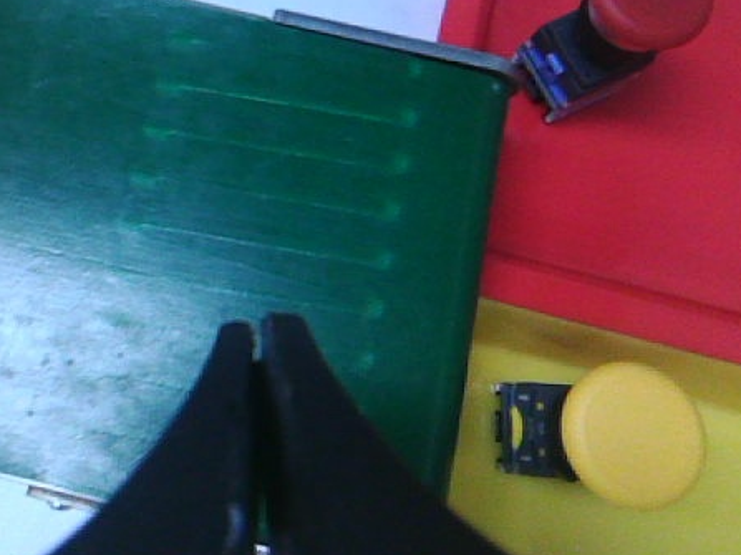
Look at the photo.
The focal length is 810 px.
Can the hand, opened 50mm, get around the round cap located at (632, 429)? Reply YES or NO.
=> YES
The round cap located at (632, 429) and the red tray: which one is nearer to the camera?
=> the round cap
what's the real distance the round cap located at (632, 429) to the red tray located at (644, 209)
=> 118mm
